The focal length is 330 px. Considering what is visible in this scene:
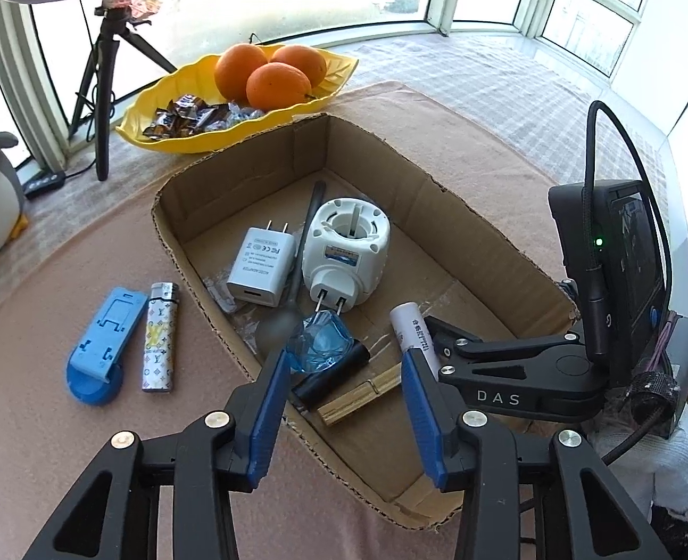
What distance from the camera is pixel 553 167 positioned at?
1.207ft

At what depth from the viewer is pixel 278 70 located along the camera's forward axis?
0.296 meters

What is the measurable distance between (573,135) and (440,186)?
0.463 meters

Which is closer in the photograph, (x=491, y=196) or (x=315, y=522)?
(x=315, y=522)

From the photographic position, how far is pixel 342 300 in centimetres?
20.0

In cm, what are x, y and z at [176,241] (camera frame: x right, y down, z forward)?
(-12.8, -2.9, 22.6)

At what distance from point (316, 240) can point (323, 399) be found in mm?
96

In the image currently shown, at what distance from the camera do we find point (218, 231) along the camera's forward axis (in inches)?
9.82

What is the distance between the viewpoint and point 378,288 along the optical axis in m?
0.237

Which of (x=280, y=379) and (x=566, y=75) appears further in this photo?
(x=566, y=75)

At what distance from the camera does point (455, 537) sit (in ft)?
0.496

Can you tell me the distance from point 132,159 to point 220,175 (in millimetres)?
179

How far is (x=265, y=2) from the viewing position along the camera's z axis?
0.382 meters

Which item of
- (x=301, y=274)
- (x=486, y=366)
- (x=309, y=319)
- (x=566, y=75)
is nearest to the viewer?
(x=486, y=366)

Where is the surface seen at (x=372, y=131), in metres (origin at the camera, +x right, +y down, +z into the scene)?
(0.033, -0.169, 0.348)

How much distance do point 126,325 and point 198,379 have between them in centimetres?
6.8

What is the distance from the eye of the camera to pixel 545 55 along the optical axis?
817mm
